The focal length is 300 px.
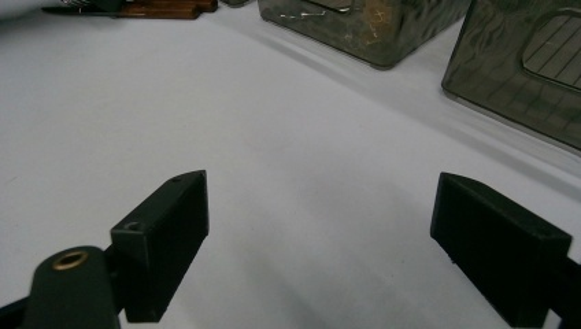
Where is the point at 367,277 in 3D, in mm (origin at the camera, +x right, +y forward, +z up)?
(33, 126, -48)

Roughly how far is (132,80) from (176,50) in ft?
0.164

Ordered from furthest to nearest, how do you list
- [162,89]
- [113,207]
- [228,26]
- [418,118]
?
[228,26], [162,89], [418,118], [113,207]

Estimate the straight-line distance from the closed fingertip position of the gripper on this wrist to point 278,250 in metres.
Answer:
0.043

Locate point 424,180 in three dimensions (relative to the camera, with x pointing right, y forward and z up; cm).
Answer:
(6.9, 15.4, -0.8)

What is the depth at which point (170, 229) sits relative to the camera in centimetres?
7.2

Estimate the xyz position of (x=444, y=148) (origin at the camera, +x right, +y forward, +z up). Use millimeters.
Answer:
(87, 166, 9)

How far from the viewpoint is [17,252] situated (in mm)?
149

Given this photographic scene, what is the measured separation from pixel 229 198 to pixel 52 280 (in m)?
0.105

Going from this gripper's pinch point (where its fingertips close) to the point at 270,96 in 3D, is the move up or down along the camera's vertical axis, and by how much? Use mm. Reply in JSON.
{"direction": "up", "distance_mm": 54}

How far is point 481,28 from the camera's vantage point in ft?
0.510

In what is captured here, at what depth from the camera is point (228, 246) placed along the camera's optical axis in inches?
5.53

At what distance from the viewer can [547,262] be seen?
0.062 m

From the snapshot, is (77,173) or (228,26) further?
(228,26)

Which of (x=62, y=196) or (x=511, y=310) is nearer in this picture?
(x=511, y=310)

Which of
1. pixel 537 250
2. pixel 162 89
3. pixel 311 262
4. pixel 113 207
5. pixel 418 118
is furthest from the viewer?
pixel 162 89

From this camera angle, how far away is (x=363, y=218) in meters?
0.143

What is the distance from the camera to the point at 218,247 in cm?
14.1

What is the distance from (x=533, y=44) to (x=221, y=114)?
0.176m

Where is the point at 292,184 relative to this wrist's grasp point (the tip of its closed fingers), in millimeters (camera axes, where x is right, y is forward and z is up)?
(-8, 48, -4)

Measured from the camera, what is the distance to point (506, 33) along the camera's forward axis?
0.487ft

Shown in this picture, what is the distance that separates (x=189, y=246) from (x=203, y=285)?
0.056 meters

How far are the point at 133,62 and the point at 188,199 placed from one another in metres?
0.232

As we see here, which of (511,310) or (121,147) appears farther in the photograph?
(121,147)

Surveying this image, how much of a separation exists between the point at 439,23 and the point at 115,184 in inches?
10.05

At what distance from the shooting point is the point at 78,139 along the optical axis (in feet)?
0.661

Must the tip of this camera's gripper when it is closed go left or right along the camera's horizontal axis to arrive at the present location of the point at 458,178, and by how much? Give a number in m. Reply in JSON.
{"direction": "right", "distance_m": 0.041}
